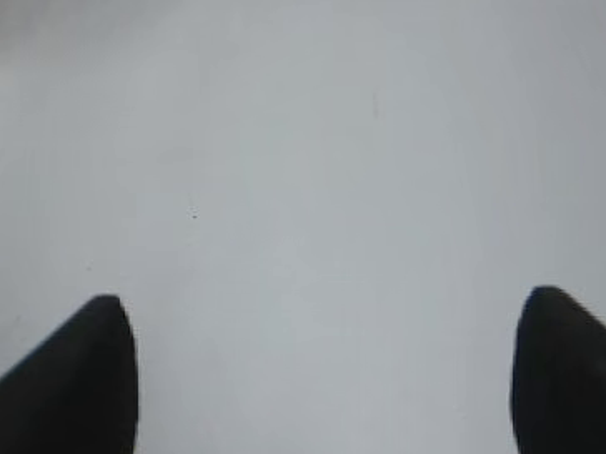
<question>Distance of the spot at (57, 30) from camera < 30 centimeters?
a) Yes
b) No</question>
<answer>b)</answer>
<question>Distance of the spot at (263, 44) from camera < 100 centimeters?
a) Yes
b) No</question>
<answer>a)</answer>
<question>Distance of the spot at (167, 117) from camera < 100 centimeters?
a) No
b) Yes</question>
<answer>b)</answer>
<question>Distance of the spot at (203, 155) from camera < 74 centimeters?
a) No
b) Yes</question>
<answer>b)</answer>
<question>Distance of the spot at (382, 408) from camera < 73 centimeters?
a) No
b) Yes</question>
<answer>b)</answer>
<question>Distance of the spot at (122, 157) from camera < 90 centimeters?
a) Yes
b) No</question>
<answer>a)</answer>
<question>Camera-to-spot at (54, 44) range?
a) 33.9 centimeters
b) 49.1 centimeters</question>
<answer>b)</answer>
